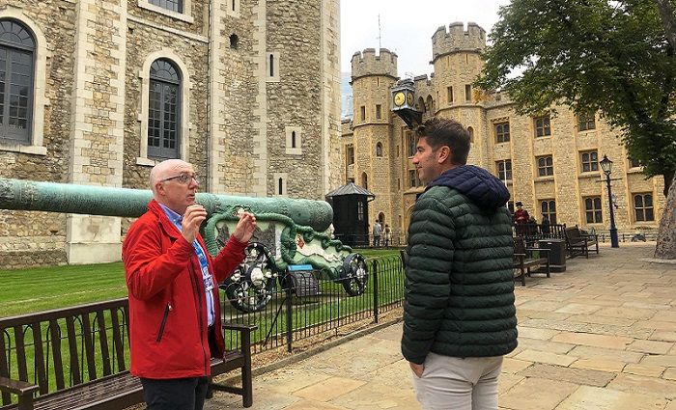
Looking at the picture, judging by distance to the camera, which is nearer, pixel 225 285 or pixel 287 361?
pixel 287 361

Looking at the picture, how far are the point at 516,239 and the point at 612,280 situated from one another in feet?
7.44

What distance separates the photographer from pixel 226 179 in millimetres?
19609

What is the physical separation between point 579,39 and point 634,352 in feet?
45.0

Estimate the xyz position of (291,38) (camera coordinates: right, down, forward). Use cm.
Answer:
(-208, -742, 2091)

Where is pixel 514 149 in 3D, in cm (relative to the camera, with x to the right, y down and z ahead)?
(1388, -441, 3706)

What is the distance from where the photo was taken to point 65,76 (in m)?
15.6

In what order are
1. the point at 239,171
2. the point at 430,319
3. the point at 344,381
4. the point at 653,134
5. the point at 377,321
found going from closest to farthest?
the point at 430,319 → the point at 344,381 → the point at 377,321 → the point at 653,134 → the point at 239,171

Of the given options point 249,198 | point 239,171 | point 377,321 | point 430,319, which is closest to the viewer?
point 430,319

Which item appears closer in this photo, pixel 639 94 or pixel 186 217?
pixel 186 217

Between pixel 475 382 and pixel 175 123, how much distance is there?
18702mm

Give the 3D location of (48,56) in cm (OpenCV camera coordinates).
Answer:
(-934, -480, 1519)

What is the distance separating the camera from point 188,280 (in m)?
2.21

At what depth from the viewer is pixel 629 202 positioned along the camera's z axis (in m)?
31.5

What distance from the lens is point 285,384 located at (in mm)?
4320

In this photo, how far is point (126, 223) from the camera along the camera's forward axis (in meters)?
16.4

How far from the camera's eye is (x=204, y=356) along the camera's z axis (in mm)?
2188

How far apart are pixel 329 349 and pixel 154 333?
3.64m

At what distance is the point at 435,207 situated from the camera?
2.04m

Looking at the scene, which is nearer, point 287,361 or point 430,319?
point 430,319

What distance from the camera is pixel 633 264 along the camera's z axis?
13.6 metres

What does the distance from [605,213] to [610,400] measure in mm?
32984

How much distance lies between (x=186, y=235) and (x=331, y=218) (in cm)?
772
